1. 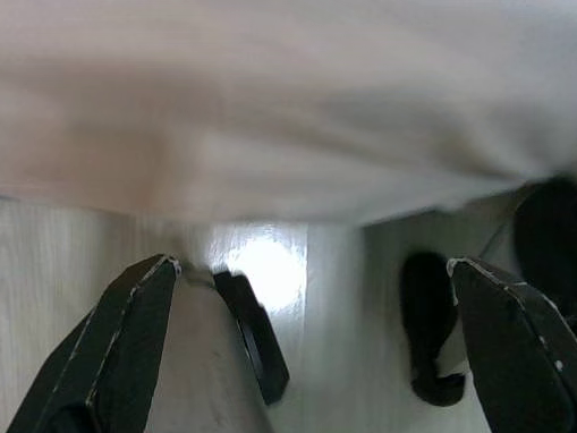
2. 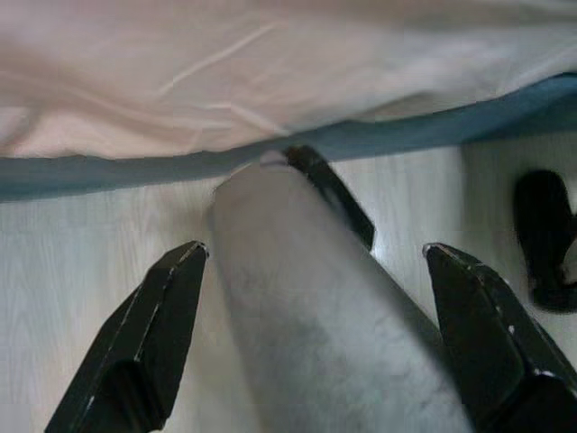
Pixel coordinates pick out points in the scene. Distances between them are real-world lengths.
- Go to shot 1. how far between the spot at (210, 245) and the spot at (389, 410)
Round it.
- Straight line: 0.31 m.
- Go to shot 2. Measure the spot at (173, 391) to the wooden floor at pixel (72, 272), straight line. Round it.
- About 0.50 m.
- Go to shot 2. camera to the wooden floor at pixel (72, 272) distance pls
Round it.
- The camera is 0.49 m from the wooden floor at pixel (72, 272).
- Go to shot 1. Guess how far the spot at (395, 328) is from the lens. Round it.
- That's 0.59 m.
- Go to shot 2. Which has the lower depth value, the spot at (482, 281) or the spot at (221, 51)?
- The spot at (482, 281) is the nearer one.
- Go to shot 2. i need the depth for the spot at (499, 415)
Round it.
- About 0.07 m from the camera.
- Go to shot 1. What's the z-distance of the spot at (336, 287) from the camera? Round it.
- That's 0.58 m.
